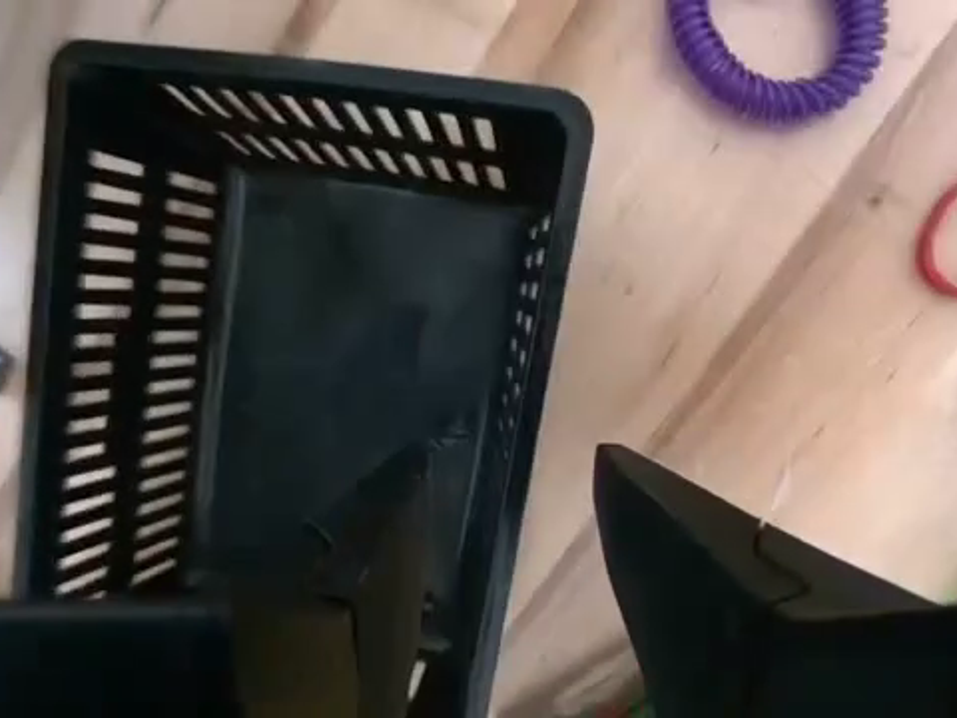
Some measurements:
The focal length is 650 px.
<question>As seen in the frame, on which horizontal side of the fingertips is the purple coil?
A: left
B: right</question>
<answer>B</answer>
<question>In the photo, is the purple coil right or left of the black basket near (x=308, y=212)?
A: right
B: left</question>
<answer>A</answer>
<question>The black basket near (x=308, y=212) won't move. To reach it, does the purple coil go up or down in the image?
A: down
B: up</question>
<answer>A</answer>
